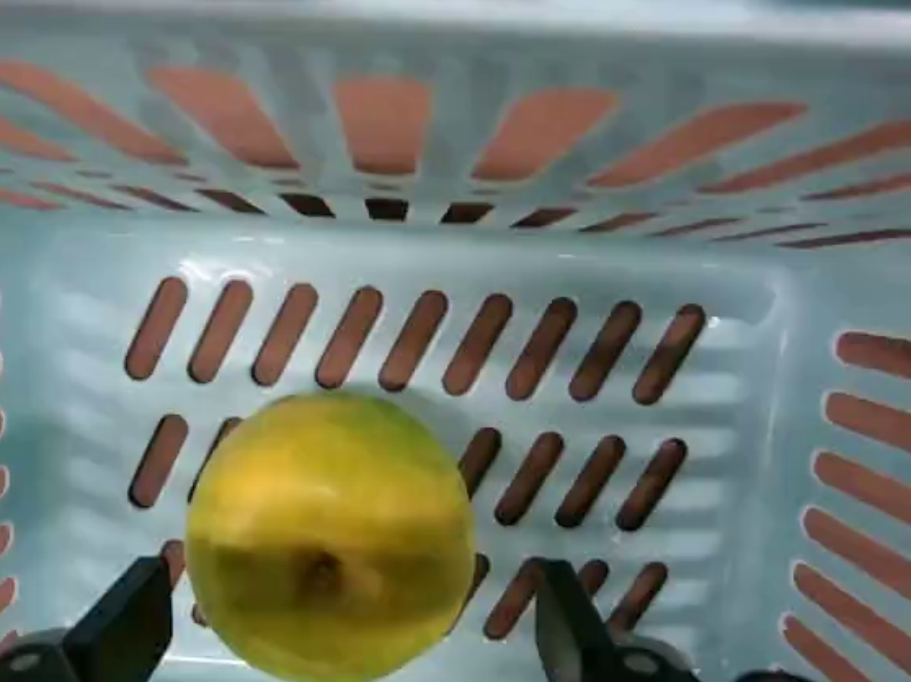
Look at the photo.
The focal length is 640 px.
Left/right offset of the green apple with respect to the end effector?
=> left 7 mm
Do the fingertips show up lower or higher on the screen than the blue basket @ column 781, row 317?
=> lower
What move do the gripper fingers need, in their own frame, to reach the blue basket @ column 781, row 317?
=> right 137 mm, then up 59 mm, then forward 64 mm
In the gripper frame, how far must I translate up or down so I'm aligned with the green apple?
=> up 7 mm
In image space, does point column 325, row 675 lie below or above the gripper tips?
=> below
